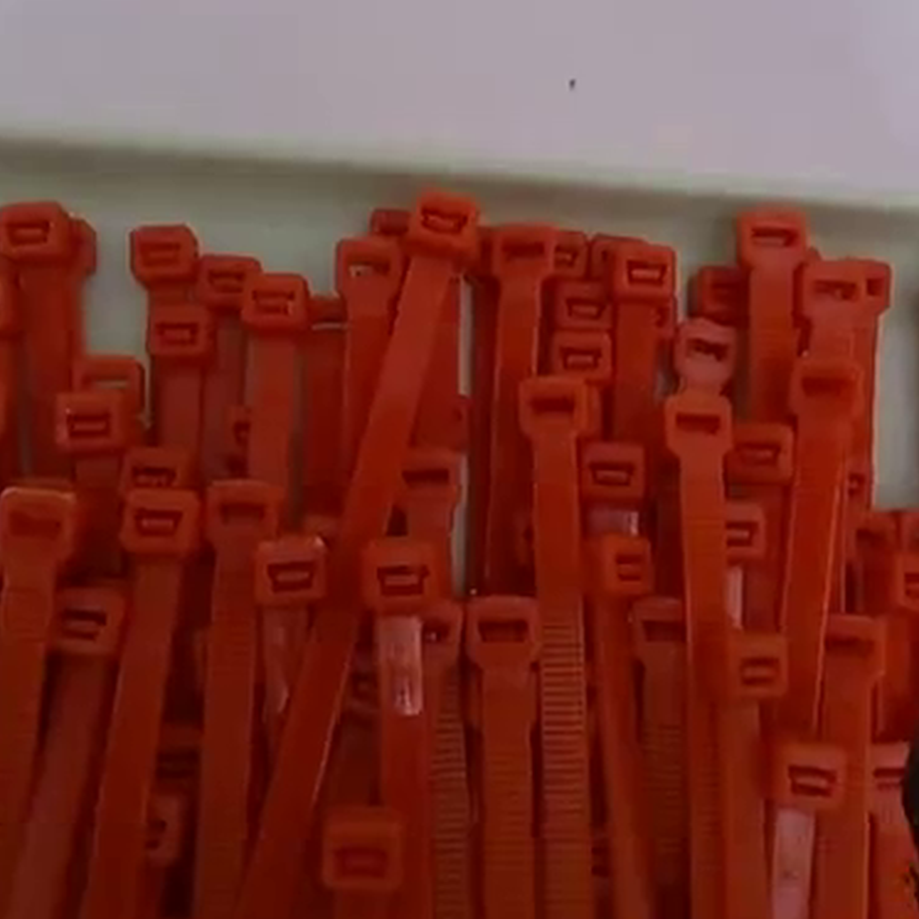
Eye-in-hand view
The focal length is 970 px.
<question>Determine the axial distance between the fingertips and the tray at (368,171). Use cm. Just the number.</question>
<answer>7.5</answer>
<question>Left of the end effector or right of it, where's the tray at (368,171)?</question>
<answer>left</answer>
